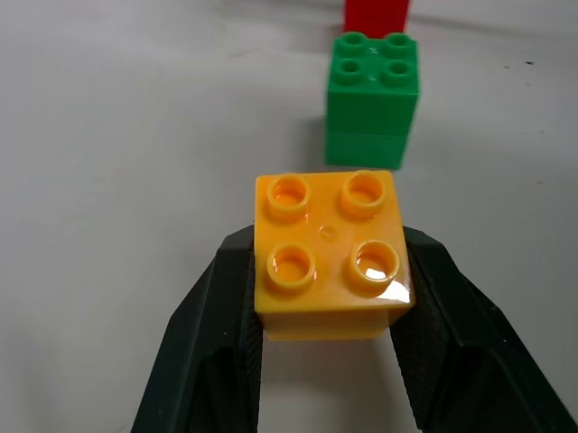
range to point [406, 142] (inches): 5
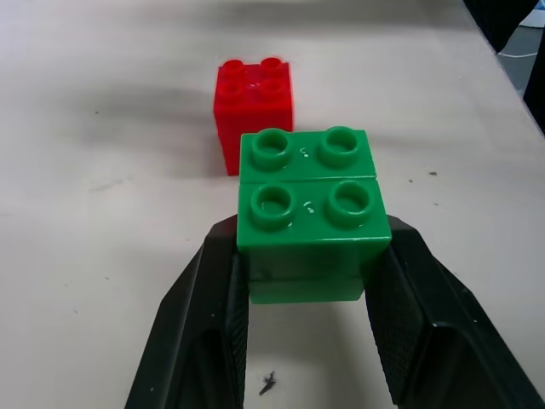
range to point [413, 231] (inches): 3
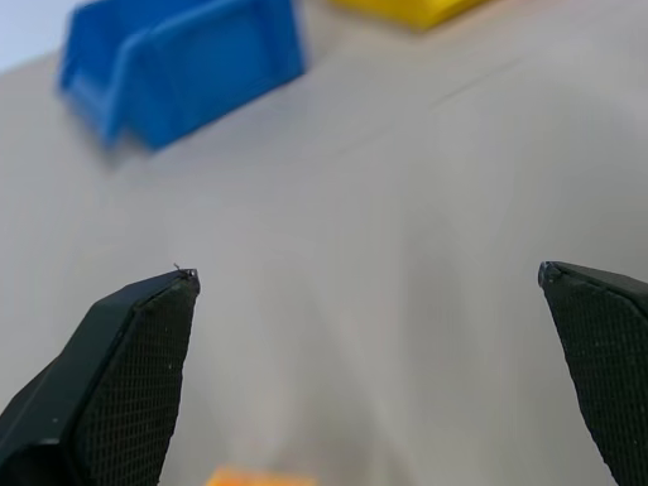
range to point [188, 24] (inches): 12
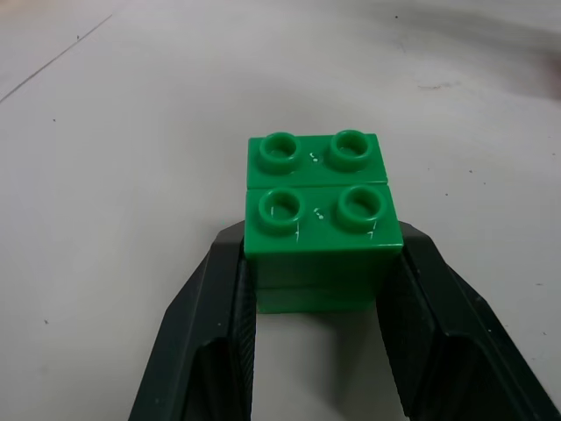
range to point [521, 99] (inches): 6
